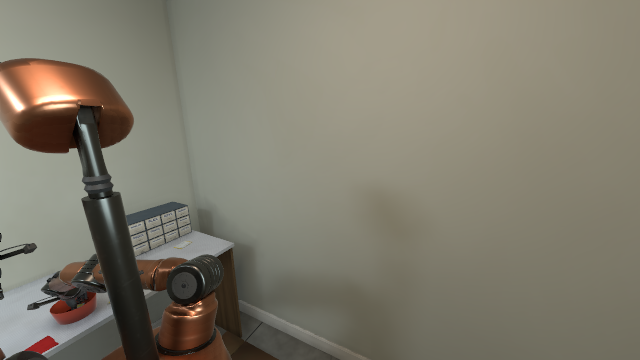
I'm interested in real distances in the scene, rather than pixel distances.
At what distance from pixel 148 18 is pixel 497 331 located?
2598 mm

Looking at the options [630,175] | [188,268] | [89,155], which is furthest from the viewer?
[630,175]

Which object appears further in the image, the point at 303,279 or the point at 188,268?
the point at 303,279

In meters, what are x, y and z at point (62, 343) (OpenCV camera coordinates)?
(-0.919, 0.584, 0.825)

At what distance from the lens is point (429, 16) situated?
35.87 inches

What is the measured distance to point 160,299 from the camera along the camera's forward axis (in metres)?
1.727

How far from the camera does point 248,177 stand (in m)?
1.561

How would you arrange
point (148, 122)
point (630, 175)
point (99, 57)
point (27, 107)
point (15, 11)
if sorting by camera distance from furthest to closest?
1. point (148, 122)
2. point (99, 57)
3. point (15, 11)
4. point (630, 175)
5. point (27, 107)

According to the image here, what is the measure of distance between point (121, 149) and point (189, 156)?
0.434m

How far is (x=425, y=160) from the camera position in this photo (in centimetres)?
103.3

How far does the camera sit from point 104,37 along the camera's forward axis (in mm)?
1298

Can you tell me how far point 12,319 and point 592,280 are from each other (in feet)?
7.409

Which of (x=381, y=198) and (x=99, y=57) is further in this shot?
(x=99, y=57)

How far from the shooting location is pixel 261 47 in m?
1.292

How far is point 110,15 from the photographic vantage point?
1310mm

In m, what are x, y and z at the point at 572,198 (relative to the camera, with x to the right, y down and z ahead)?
(0.913, 0.067, 0.836)

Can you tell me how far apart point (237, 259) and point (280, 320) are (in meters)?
0.558

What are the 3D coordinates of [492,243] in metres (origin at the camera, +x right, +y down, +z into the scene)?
(0.734, 0.270, 0.984)

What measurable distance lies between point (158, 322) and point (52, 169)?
124.8 centimetres

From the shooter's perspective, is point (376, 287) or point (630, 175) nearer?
point (630, 175)

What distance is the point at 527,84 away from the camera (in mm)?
824

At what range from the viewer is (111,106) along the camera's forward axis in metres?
0.381

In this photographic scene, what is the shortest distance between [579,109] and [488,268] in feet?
2.234
